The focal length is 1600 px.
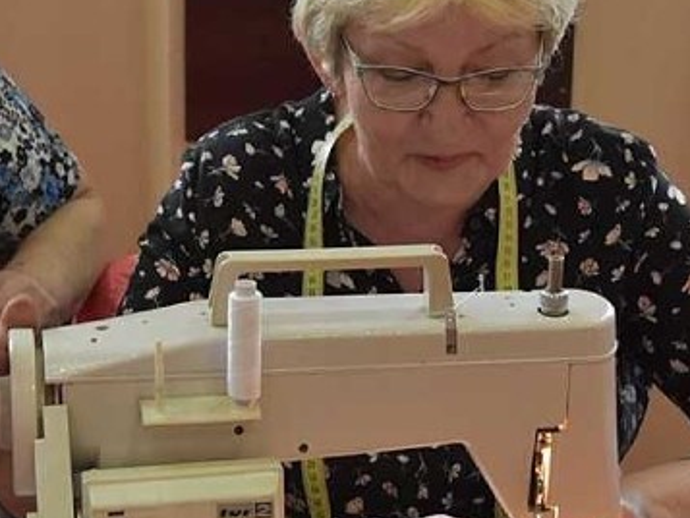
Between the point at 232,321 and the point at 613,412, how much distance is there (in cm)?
30

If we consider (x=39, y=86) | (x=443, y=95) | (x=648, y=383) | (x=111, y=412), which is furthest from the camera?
(x=39, y=86)

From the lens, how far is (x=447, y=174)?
55.2 inches

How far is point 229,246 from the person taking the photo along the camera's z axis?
60.3 inches

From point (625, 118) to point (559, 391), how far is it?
142 centimetres

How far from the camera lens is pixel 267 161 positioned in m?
1.54

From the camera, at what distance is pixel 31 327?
4.04 ft

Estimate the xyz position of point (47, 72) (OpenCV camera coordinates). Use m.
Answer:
(-0.44, -0.28, 2.34)

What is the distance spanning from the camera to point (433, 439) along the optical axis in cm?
118

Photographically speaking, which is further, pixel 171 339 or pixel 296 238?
pixel 296 238

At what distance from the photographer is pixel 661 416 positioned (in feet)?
8.83

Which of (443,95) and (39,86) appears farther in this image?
(39,86)

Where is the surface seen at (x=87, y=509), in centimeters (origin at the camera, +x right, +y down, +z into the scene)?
(-17, 17, 108)

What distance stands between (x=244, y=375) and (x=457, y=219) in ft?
1.54

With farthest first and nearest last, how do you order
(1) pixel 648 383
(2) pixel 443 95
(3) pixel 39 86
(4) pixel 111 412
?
(3) pixel 39 86 → (1) pixel 648 383 → (2) pixel 443 95 → (4) pixel 111 412

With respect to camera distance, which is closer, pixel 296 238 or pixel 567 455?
pixel 567 455

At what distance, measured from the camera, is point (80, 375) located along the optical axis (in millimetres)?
1101

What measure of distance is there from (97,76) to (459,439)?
1.32 metres

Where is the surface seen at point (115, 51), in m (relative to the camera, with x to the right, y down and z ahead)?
(-0.34, -0.31, 2.35)

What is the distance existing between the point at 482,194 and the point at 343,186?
0.44 ft

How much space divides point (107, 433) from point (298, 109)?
0.55 m

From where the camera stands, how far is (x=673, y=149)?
2.57 meters

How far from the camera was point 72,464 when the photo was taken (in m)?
1.10
